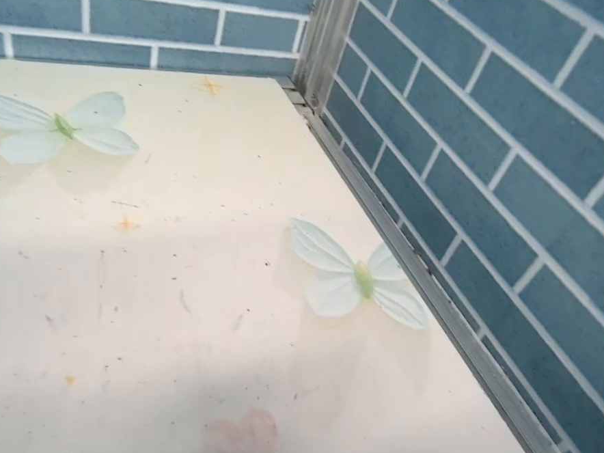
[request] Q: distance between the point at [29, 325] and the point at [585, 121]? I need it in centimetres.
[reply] 34.8 cm
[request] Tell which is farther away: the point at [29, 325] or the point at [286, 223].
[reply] the point at [286, 223]
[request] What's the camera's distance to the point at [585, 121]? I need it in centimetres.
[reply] 30.4 cm
